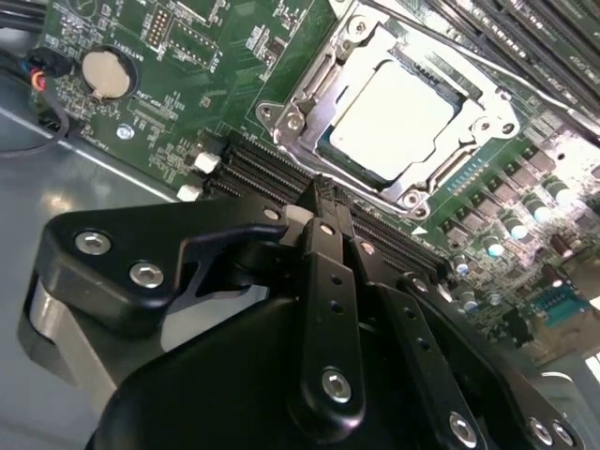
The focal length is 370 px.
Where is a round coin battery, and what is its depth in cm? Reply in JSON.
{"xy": [104, 74], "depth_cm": 15.8}
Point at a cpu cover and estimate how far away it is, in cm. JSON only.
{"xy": [412, 183], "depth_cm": 17.9}
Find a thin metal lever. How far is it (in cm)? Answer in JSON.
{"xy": [457, 47], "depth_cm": 14.7}
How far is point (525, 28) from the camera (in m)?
0.142
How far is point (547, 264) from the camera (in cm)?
20.9
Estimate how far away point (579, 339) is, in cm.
20.6
